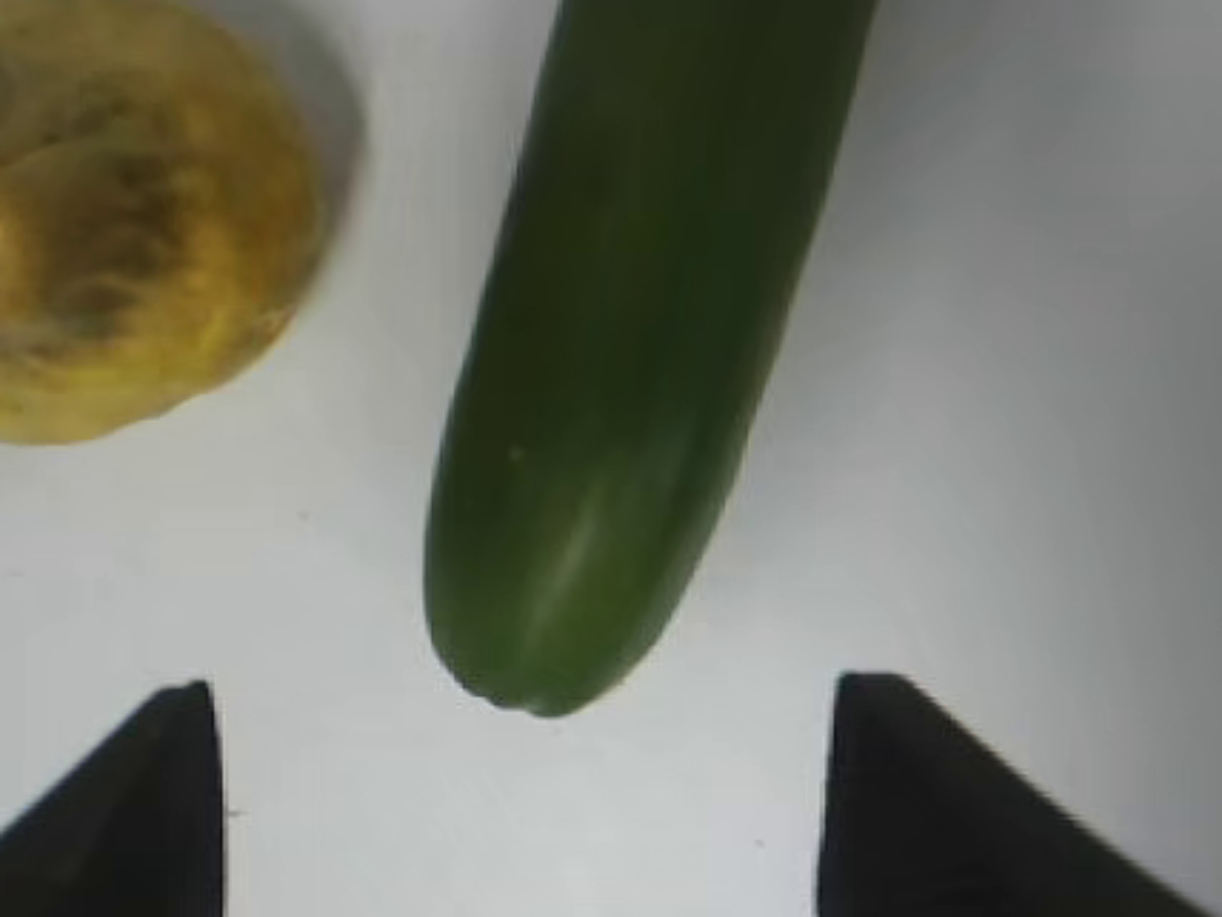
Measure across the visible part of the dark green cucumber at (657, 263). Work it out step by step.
Actual size: about 4.1 cm
Edges: (504, 223), (788, 298)
Apparent size = sqrt((788 - 504)^2 + (298 - 223)^2) = 294 px
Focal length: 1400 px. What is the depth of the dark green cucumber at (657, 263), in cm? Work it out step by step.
Distance from the camera = focal length * actual size / apparent size = 1400 * 4.1 / 294 = 19.5 cm
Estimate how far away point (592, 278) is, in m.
0.186
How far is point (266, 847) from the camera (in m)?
0.242
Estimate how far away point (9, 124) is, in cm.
16.5
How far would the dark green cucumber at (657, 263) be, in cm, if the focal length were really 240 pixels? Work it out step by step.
Distance from the camera = focal length * actual size / apparent size = 240 * 4.1 / 294 = 3.3 cm
